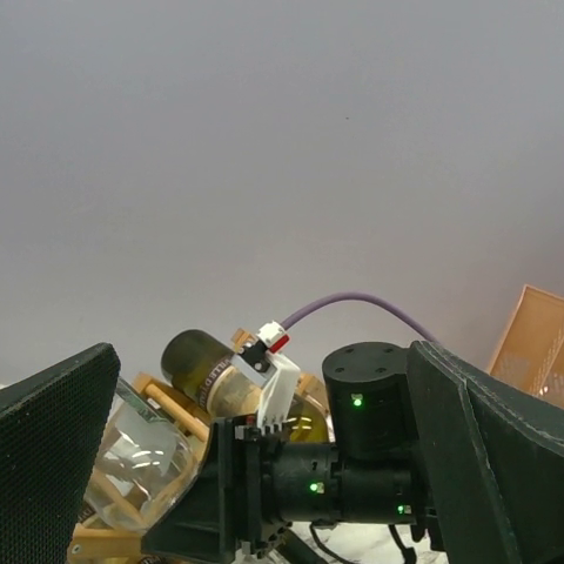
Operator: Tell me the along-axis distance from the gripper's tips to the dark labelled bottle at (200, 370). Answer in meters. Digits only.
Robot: 0.209
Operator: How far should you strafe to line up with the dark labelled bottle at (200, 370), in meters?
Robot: left 0.086
